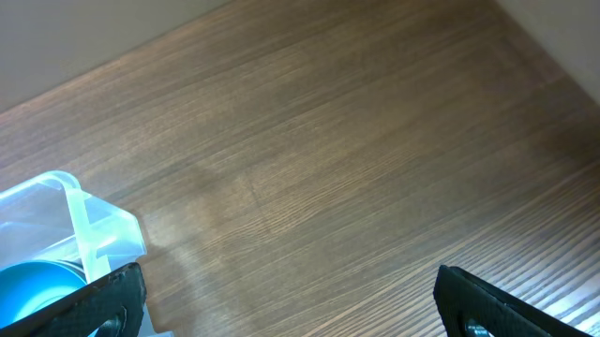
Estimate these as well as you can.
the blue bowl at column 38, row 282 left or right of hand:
Left.
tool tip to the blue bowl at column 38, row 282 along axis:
18.9 centimeters.
